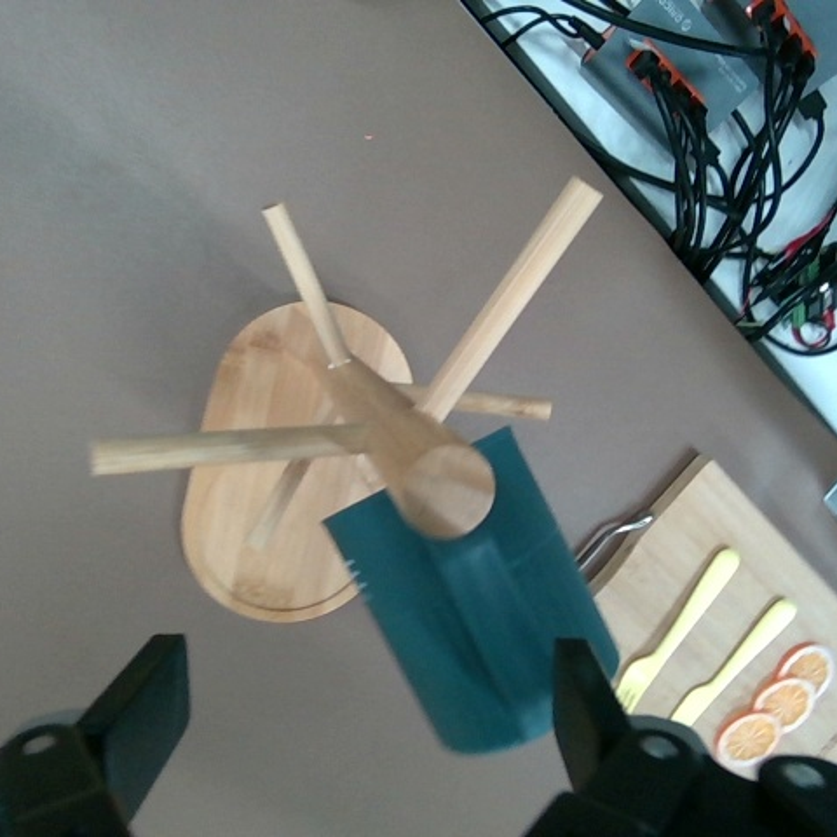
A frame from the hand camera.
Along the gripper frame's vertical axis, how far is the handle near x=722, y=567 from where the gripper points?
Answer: 8 centimeters down
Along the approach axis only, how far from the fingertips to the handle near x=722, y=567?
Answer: 35 centimeters
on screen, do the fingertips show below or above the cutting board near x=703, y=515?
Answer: below
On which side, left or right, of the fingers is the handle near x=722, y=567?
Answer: right
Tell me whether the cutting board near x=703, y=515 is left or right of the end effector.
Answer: right
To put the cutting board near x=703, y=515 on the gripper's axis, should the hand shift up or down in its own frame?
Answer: down
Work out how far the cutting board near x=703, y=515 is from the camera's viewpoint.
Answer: 52 centimeters
